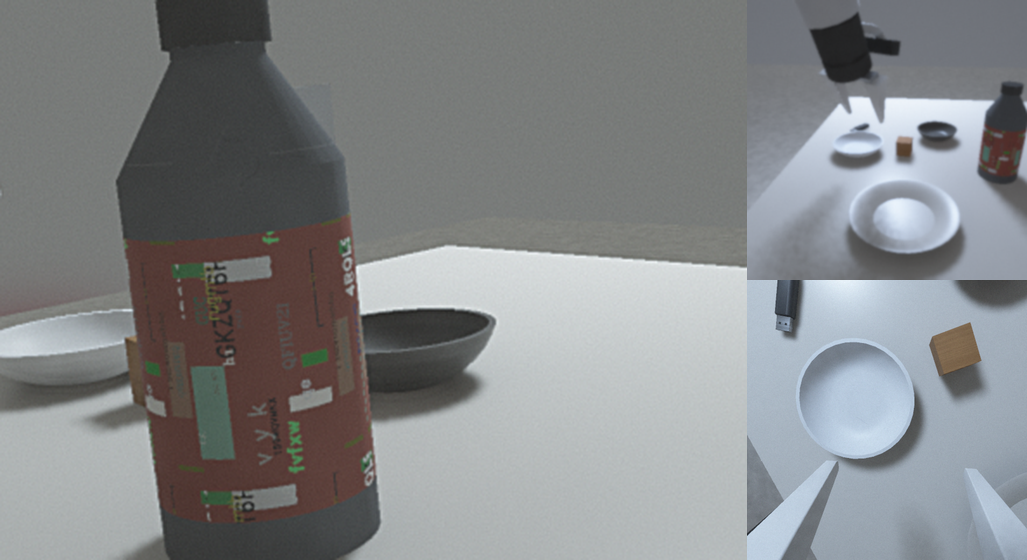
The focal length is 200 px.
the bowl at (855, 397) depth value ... 183 millimetres
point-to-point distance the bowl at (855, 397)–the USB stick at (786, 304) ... 93 millimetres
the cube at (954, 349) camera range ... 143 millimetres
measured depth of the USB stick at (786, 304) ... 172 millimetres
